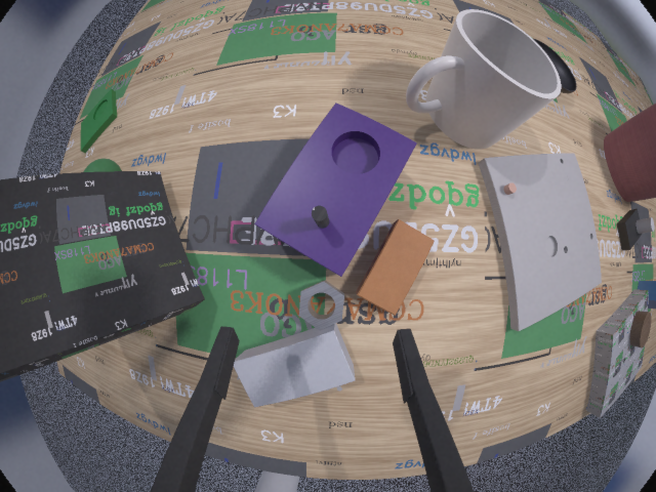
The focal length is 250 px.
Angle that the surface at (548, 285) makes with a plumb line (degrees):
90
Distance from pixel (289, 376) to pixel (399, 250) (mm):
122
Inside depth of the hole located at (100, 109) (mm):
4
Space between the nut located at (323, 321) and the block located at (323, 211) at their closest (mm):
11
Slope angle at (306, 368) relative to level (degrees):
0
